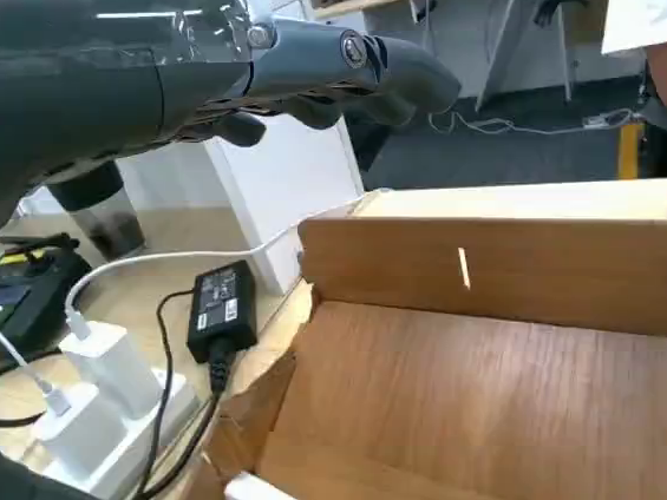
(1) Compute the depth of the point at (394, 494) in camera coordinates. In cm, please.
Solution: 22.3 cm
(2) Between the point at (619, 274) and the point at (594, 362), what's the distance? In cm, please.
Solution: 4.1 cm
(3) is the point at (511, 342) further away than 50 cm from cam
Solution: nope
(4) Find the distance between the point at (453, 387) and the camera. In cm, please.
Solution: 24.4 cm
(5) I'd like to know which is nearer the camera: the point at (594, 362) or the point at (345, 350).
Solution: the point at (594, 362)
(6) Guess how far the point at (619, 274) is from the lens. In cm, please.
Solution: 21.6 cm
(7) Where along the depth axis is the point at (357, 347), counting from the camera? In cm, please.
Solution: 28.1 cm
